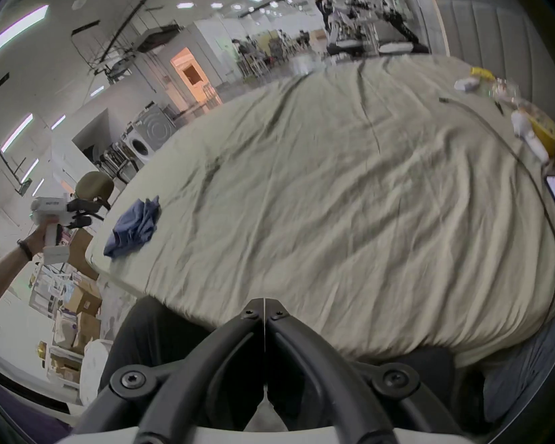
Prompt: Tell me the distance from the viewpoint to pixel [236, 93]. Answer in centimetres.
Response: In this image, the depth of pixel [236, 93] is roughly 405.0 centimetres.

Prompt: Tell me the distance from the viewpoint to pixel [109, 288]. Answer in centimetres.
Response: In this image, the depth of pixel [109, 288] is roughly 122.0 centimetres.

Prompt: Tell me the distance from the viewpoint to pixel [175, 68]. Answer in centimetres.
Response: In this image, the depth of pixel [175, 68] is roughly 494.5 centimetres.

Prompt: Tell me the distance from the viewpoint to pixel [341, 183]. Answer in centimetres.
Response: In this image, the depth of pixel [341, 183] is roughly 27.0 centimetres.

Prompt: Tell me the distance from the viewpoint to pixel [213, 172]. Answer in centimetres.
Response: In this image, the depth of pixel [213, 172] is roughly 45.0 centimetres.

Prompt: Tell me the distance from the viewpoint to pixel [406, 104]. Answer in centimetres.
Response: In this image, the depth of pixel [406, 104] is roughly 32.4 centimetres.

